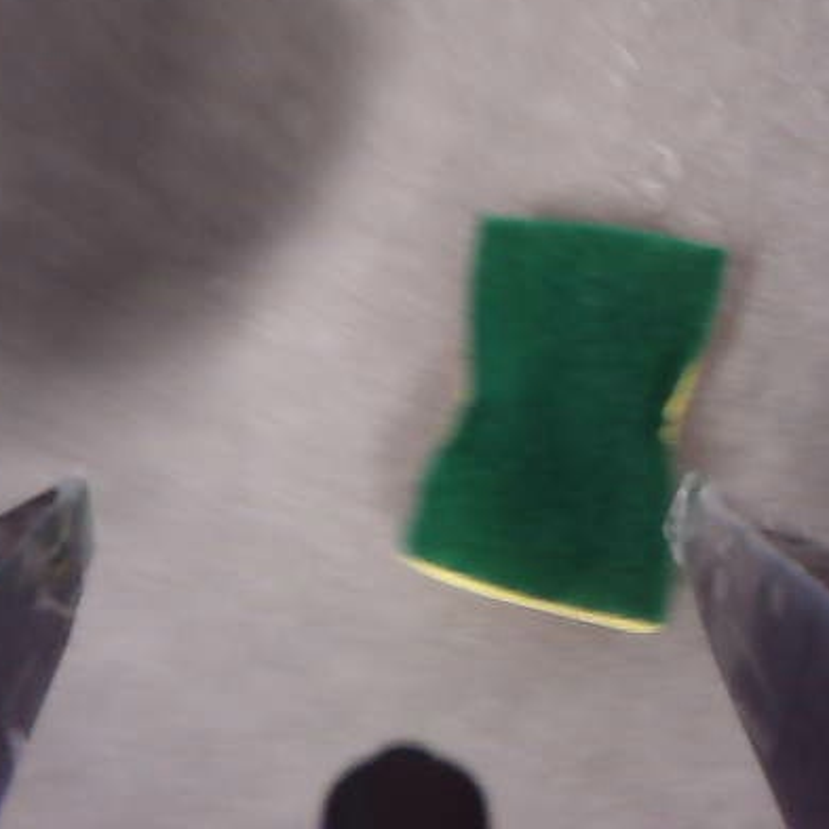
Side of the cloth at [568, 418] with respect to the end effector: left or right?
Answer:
In the photo, the cloth at [568, 418] is found to the right of the gripper.
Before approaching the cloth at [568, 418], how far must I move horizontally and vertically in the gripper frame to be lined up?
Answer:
The in-plane displacement from the gripper axis to the cloth at [568, 418] amounts to 1.8 in to the right and 1.6 in down.
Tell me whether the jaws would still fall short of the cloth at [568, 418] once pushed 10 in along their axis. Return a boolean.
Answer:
false
